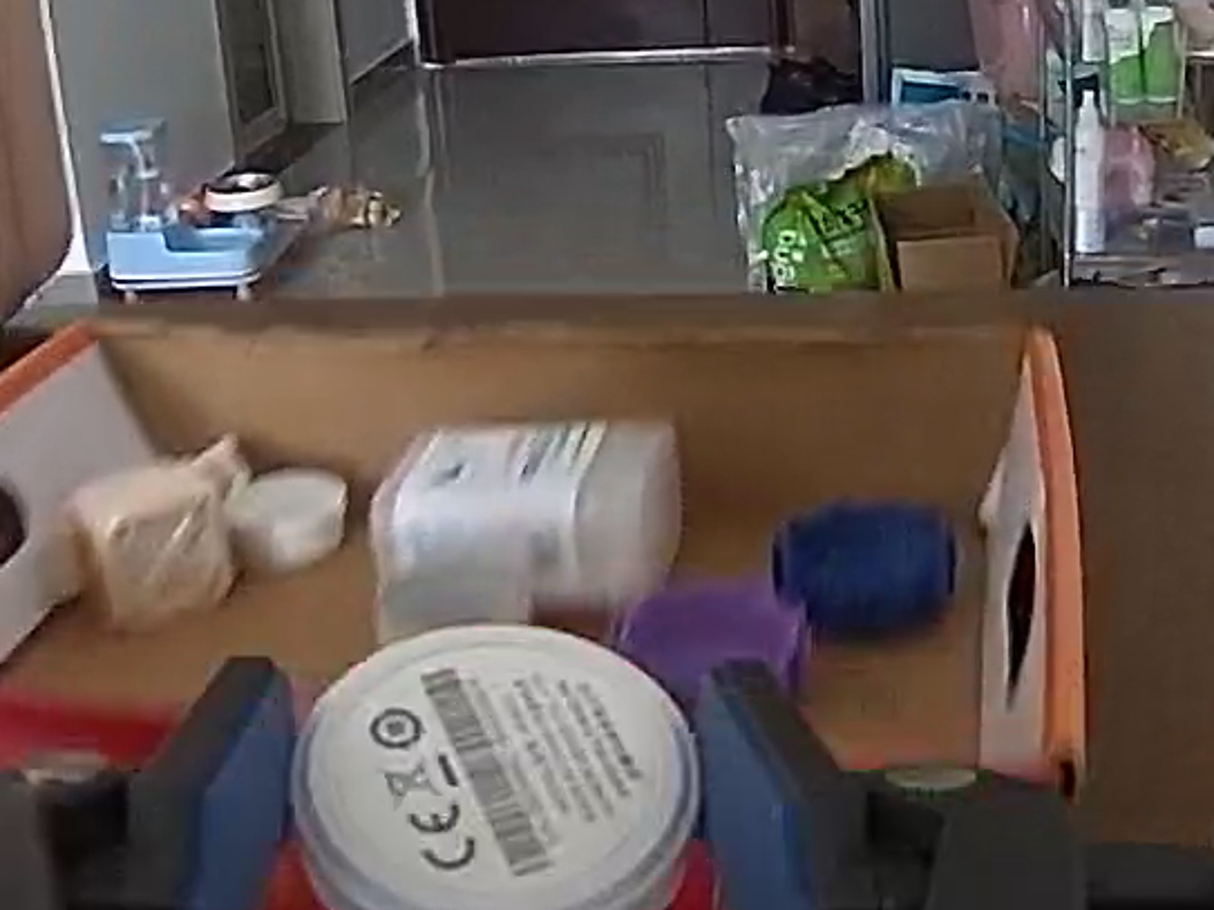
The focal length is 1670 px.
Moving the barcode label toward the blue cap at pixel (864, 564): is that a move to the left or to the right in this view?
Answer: right
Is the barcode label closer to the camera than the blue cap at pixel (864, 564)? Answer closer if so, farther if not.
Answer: closer
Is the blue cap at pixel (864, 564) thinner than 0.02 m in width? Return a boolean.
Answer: false
